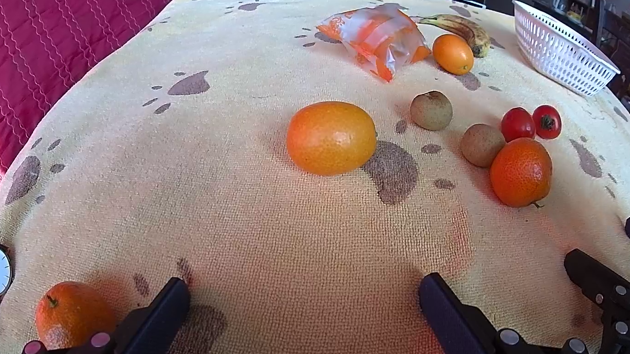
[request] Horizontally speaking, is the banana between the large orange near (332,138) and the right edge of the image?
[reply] yes
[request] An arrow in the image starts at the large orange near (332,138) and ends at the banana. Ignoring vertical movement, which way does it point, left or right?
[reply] right
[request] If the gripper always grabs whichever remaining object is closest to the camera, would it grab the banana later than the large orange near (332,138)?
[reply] yes
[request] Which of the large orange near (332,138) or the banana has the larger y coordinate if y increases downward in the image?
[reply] the large orange
